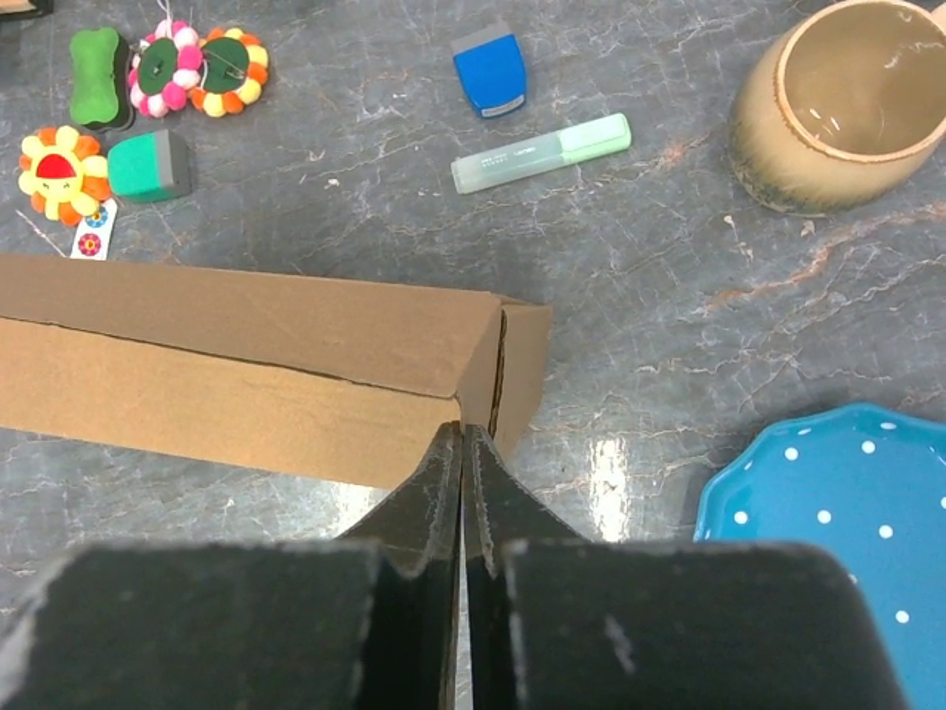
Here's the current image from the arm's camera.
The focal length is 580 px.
[request] Using top-left origin pixel coordinates, which of the blue eraser or the teal block @ <150, 170> has the minimum vertical coordinate?
[reply] the blue eraser
[request] Suppose the paper box @ <327, 377> gets flicked horizontally so it leaves the picture as soon as possible. Does it go left or right?
[reply] left
[request] In normalised coordinates running from -1 at the right edge to +1 at the left edge, is the tan cup's horizontal coordinate positive or negative?
[reply] negative
[request] After turning the image 90 degrees counterclockwise, is the tan cup below or above the blue eraser?
[reply] above
